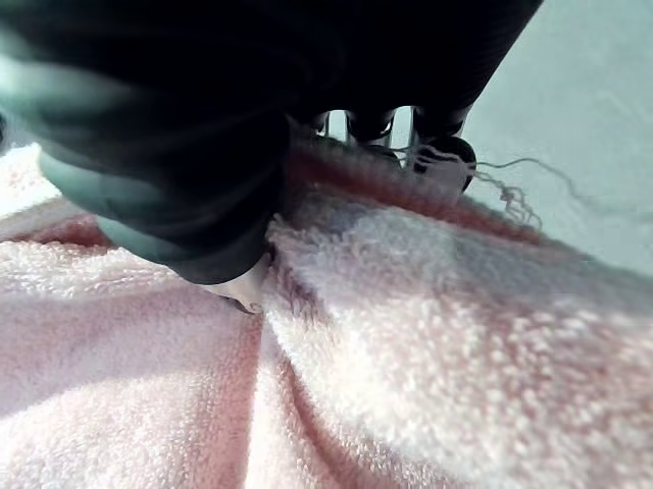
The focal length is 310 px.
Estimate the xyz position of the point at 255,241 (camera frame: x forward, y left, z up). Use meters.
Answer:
(0.067, 0.013, 0.003)

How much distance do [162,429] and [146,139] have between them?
83 millimetres

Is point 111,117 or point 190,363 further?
point 190,363

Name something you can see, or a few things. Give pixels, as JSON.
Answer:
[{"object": "pink towel", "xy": [407, 356]}]

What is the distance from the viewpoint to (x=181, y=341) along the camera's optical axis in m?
0.093

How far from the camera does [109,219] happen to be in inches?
2.76

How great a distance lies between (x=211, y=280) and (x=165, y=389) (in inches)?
1.73

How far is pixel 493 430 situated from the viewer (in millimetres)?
85

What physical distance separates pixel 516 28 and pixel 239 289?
12.8 centimetres

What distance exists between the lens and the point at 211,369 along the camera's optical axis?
3.59 inches

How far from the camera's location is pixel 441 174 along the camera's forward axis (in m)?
0.102

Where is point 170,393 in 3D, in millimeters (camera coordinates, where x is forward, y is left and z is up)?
(90, 43, -40)

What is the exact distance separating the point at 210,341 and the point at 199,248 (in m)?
0.043

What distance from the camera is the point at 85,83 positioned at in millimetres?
33

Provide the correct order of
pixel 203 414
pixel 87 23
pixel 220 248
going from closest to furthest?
pixel 87 23 → pixel 220 248 → pixel 203 414

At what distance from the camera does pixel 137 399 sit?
0.298 ft

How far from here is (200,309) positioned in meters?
0.095

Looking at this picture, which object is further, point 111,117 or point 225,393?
point 225,393
